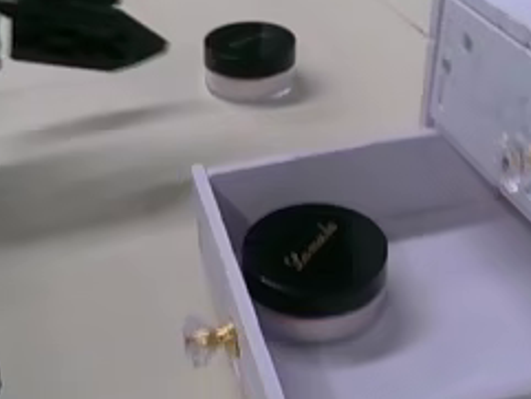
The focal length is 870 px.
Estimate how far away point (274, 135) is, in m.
0.475
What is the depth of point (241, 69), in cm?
49.6
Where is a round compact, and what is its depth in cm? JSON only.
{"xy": [311, 256], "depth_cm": 32.1}
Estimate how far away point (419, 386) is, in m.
0.311
